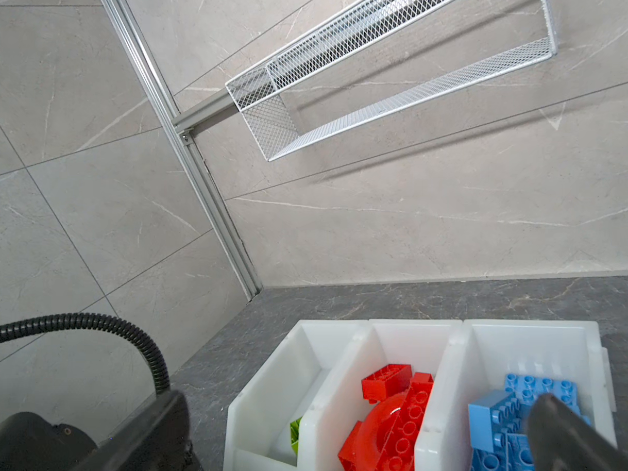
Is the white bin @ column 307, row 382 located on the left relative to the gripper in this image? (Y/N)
Y
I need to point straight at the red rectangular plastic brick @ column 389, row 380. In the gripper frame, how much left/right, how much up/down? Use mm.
Move the gripper 36mm right and 239mm down.
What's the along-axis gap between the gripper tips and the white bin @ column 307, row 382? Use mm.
Roughly 269mm.
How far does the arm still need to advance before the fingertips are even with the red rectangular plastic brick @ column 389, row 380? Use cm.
Roughly 19.8cm.
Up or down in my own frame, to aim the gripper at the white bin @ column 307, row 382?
The gripper should go down.
